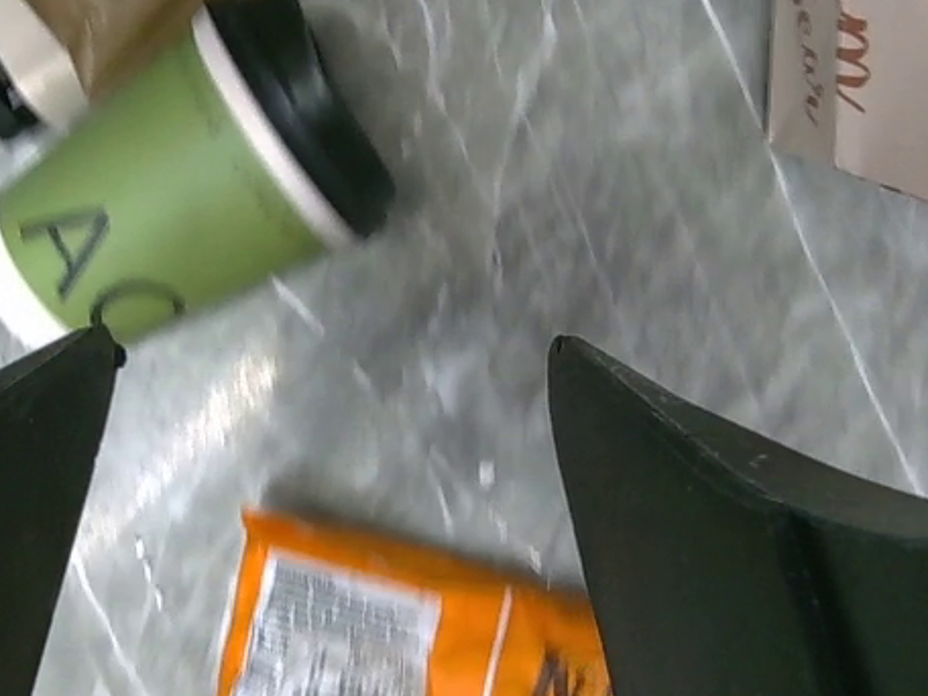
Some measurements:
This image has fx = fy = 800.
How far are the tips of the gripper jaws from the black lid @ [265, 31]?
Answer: 10.4 centimetres
